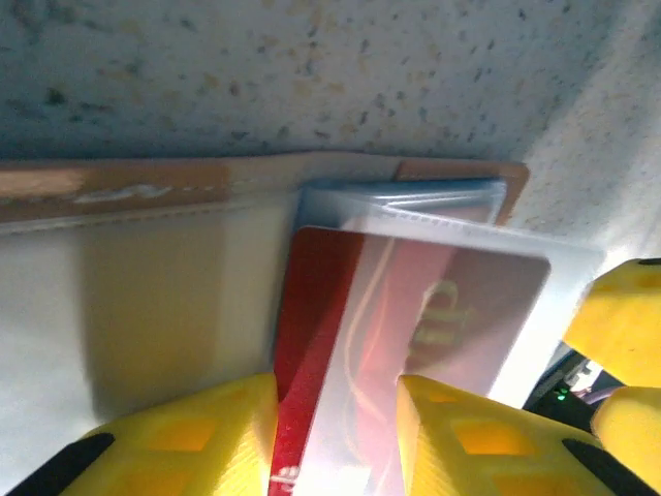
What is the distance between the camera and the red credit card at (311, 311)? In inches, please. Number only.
3.4

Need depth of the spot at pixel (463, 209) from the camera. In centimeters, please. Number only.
10.1

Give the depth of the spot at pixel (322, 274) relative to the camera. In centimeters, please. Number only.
8.2

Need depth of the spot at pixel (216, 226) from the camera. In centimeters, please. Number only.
6.7

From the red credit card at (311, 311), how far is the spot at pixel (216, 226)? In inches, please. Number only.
1.2

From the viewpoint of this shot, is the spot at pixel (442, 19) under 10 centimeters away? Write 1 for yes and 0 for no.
1

